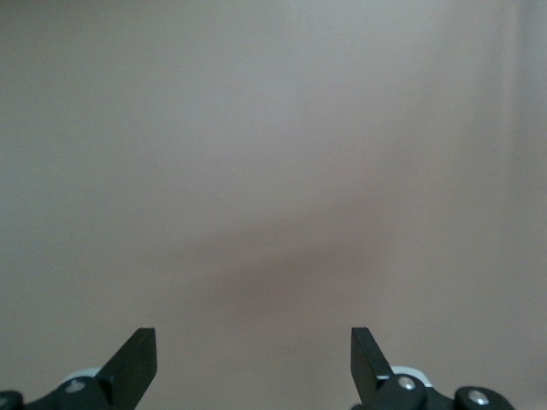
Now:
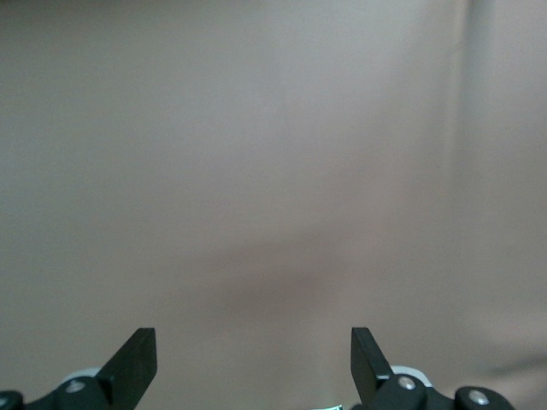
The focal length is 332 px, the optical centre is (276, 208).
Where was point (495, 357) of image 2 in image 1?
out of view
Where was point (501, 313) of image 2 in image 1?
out of view
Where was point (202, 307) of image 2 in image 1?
[223, 344]
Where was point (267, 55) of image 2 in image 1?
[281, 27]
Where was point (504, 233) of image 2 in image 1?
out of view
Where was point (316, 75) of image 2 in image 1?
[344, 48]
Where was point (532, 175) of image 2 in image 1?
out of view
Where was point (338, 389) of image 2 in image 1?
out of view
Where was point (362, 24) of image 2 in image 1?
out of view
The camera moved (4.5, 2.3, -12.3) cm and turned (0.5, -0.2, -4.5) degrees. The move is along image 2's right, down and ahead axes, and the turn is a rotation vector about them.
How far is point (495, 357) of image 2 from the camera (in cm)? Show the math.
Same point in image 1: out of view, so can't triangulate
Depth by eye ≈ 70.5 cm
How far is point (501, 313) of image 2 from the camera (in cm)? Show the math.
Same point in image 1: out of view, so can't triangulate
Depth by eye ≈ 69.1 cm
